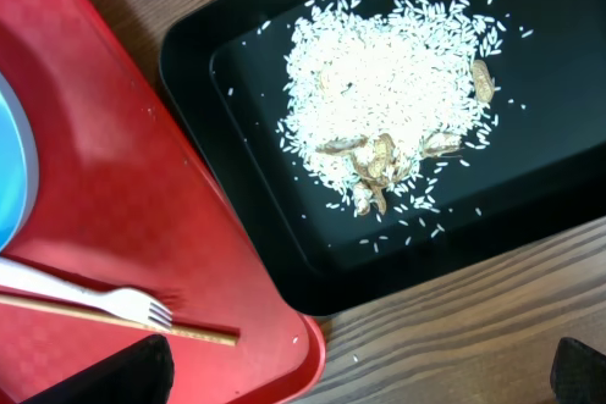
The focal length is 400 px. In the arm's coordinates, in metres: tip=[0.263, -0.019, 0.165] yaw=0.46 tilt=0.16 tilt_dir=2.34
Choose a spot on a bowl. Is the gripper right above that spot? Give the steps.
Bowl: pixel (5, 148)
Where the gripper would land: (375, 193)
Error right in the picture ≈ -0.252 m
Error up in the picture ≈ 0.027 m
Picture right, in the arm's axes = (cos(yaw), sin(yaw)) = (cos(0.46), sin(0.46)) = (0.896, 0.444)
Picture up, in the arm's axes = (-sin(yaw), cos(yaw)) = (-0.444, 0.896)
Move = error right · picture right + error up · picture up = -0.252 · (0.896, 0.444) + 0.027 · (-0.444, 0.896) = (-0.238, -0.088) m
New position = tip + move = (0.263, -0.019) + (-0.238, -0.088) = (0.025, -0.107) m
Distance to move = √((-0.238)² + (-0.088)²) = 0.254 m
Lined up (within 0.02 m)? 0.254 ≥ 0.02, so no
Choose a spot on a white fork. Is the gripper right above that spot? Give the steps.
White fork: pixel (127, 303)
Where the gripper would land: (375, 193)
Error right in the picture ≈ -0.185 m
Error up in the picture ≈ -0.089 m
Picture right, in the arm's axes = (cos(yaw), sin(yaw)) = (cos(0.46), sin(0.46)) = (0.896, 0.444)
Picture up, in the arm's axes = (-sin(yaw), cos(yaw)) = (-0.444, 0.896)
Move = error right · picture right + error up · picture up = -0.185 · (0.896, 0.444) + (-0.089) · (-0.444, 0.896) = (-0.126, -0.162) m
New position = tip + move = (0.263, -0.019) + (-0.126, -0.162) = (0.137, -0.181) m
Distance to move = √((-0.126)² + (-0.162)²) = 0.205 m
Lined up (within 0.02 m)? 0.205 ≥ 0.02, so no
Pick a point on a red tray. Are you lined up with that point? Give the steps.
Red tray: pixel (133, 223)
Where the gripper would land: (375, 193)
Error right in the picture ≈ -0.172 m
Error up in the picture ≈ -0.027 m
Picture right, in the arm's axes = (cos(yaw), sin(yaw)) = (cos(0.46), sin(0.46)) = (0.896, 0.444)
Picture up, in the arm's axes = (-sin(yaw), cos(yaw)) = (-0.444, 0.896)
Move = error right · picture right + error up · picture up = -0.172 · (0.896, 0.444) + (-0.027) · (-0.444, 0.896) = (-0.142, -0.101) m
New position = tip + move = (0.263, -0.019) + (-0.142, -0.101) = (0.121, -0.120) m
Distance to move = √((-0.142)² + (-0.101)²) = 0.174 m
Lined up (within 0.02 m)? 0.174 ≥ 0.02, so no
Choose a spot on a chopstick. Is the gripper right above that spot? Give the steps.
Chopstick: pixel (196, 333)
Where the gripper would land: (375, 193)
Error right in the picture ≈ -0.136 m
Error up in the picture ≈ -0.115 m
Picture right, in the arm's axes = (cos(yaw), sin(yaw)) = (cos(0.46), sin(0.46)) = (0.896, 0.444)
Picture up, in the arm's axes = (-sin(yaw), cos(yaw)) = (-0.444, 0.896)
Move = error right · picture right + error up · picture up = -0.136 · (0.896, 0.444) + (-0.115) · (-0.444, 0.896) = (-0.071, -0.163) m
New position = tip + move = (0.263, -0.019) + (-0.071, -0.163) = (0.192, -0.182) m
Distance to move = √((-0.071)² + (-0.163)²) = 0.178 m
Lined up (within 0.02 m)? 0.178 ≥ 0.02, so no
